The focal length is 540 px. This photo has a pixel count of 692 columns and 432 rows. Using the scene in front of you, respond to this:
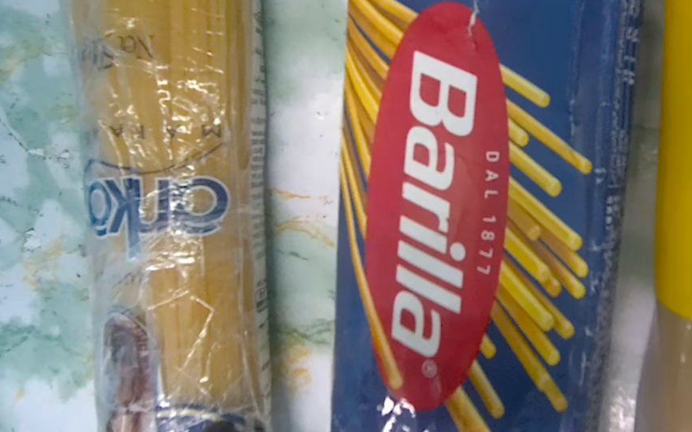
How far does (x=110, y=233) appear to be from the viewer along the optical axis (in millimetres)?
192

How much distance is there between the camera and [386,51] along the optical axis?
120mm

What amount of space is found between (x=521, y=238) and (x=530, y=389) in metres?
0.031

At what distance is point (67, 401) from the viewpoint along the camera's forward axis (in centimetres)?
27.5

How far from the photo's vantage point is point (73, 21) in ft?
0.634

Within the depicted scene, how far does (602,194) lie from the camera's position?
10.8 cm

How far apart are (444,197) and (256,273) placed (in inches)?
3.68

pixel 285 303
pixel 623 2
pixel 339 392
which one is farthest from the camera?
pixel 285 303

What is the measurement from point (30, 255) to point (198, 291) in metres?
0.128

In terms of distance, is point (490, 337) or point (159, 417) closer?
point (490, 337)

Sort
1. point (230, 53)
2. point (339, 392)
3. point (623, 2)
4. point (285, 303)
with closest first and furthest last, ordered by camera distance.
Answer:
point (623, 2)
point (339, 392)
point (230, 53)
point (285, 303)

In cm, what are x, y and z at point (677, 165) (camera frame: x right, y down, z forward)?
(7.0, -0.9, 10.1)

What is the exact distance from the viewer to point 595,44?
103 mm

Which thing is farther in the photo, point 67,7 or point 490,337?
point 67,7

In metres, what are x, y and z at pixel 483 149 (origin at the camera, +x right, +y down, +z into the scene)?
(0.030, -0.013, 0.112)

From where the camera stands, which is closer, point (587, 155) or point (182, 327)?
point (587, 155)

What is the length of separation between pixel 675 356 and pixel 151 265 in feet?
0.488

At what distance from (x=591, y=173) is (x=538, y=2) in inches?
1.44

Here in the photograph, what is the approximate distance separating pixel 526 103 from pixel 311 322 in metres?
0.115

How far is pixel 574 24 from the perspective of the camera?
0.103 meters

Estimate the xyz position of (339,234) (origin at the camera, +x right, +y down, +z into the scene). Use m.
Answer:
(0.000, 0.004, 0.139)

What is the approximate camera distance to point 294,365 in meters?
0.205

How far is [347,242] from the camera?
13.4cm
